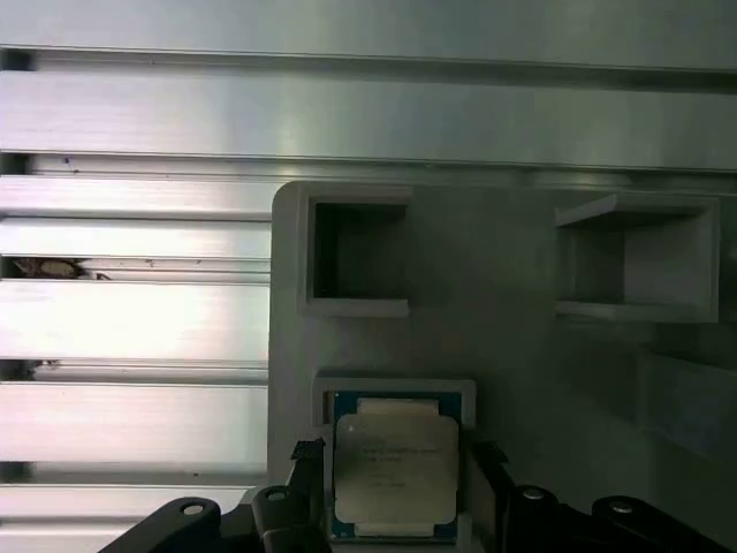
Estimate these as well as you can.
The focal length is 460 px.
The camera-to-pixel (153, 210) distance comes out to 0.175 metres.
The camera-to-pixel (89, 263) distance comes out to 0.177 metres.
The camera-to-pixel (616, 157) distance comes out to 0.179 metres.
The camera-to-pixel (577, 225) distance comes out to 0.166 metres.
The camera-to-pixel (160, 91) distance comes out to 0.174 metres.
